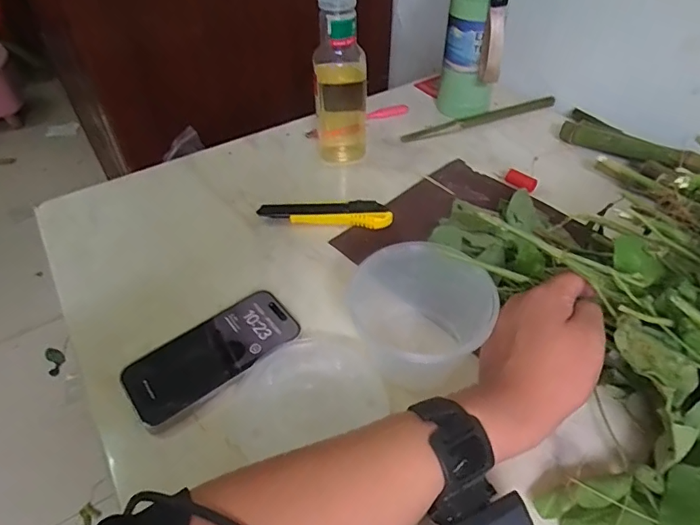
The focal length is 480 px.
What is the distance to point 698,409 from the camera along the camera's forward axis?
0.320 metres

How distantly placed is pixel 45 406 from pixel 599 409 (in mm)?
1447

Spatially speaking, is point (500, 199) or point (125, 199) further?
point (125, 199)

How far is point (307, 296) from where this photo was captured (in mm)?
483

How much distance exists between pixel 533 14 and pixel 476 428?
0.683m

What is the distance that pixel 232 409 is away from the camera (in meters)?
0.388

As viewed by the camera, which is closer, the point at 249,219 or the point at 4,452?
the point at 249,219

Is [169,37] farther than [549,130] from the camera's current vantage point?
Yes

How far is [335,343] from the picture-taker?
0.423m

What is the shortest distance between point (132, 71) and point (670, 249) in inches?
29.41

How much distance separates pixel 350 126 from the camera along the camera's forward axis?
634 millimetres

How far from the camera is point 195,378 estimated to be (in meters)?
0.401

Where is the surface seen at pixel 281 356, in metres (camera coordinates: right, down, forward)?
(-0.058, 0.080, 0.413)

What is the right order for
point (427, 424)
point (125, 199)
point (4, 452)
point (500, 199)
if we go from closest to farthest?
point (427, 424), point (500, 199), point (125, 199), point (4, 452)

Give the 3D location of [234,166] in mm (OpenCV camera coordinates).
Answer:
(-154, -127, 643)

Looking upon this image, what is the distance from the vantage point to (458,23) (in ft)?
2.086

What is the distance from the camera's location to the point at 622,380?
38.8 cm

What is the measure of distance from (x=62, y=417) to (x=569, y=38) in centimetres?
152.8

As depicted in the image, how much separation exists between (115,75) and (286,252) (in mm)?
443

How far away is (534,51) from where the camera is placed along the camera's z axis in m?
0.746

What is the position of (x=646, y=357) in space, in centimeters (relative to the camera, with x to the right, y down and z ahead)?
(19.0, 6.1, 31.1)

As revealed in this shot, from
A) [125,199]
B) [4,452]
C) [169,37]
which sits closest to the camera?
[125,199]

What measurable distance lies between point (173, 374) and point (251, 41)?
2.479ft
